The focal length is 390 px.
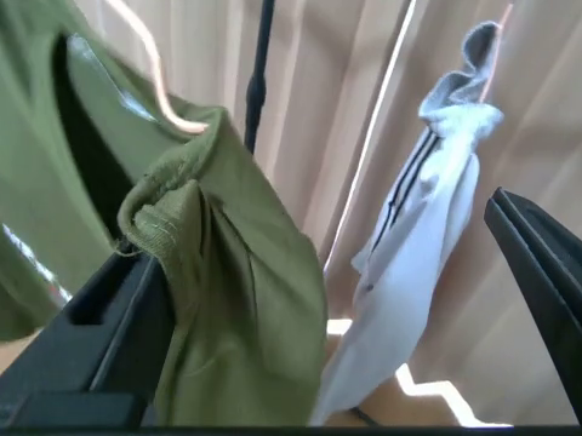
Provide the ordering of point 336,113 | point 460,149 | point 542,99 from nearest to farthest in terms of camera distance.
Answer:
point 460,149 < point 542,99 < point 336,113

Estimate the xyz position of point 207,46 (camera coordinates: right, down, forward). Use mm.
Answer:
(-173, -360, 836)

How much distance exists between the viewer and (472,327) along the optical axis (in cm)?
88.9

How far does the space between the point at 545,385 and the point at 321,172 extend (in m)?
0.718

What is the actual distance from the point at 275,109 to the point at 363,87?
0.198 meters

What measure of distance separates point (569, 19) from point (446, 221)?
0.377 metres

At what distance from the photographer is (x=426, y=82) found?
2.160ft

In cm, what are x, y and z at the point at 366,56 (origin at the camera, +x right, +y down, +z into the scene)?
(13.3, -28.3, 68.0)

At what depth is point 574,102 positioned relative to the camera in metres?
0.554

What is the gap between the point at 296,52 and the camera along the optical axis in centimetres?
73.1

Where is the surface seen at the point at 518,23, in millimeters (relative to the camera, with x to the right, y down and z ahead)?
(326, -279, 538)

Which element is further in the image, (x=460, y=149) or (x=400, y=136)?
(x=400, y=136)

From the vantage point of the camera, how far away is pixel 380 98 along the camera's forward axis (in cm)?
71.6

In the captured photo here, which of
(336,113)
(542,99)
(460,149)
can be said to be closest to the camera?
(460,149)

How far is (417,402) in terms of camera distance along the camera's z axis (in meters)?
1.051

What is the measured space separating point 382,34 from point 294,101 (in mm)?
219

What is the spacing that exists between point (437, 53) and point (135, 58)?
2.425 ft

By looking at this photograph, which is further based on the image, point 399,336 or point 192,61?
point 192,61

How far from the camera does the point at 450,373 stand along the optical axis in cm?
101.2

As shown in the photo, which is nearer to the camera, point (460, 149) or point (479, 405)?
point (460, 149)

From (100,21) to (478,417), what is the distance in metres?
1.427

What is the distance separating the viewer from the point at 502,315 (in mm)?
825

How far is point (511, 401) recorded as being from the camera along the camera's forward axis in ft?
3.132
